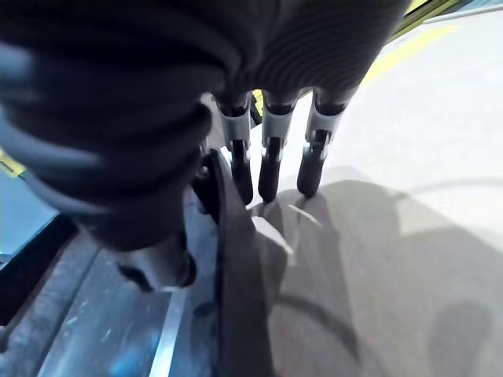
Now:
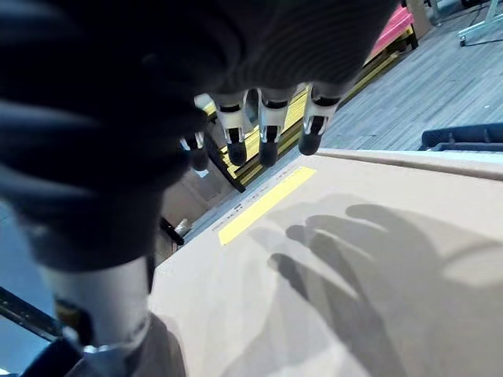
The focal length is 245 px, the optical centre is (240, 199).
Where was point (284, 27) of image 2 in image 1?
on the gripper
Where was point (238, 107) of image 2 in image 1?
on the gripper
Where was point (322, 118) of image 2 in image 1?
on the gripper
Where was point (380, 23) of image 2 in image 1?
on the gripper
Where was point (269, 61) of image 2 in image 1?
on the gripper
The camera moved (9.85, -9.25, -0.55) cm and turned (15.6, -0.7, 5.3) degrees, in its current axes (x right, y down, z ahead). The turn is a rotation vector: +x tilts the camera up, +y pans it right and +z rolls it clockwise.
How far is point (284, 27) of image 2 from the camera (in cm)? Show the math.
Match in image 1: it moves with the camera, so can't triangulate
Depth: about 7.0 cm
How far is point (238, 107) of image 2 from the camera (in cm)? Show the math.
Match in image 1: it moves with the camera, so can't triangulate
Depth: about 14.2 cm
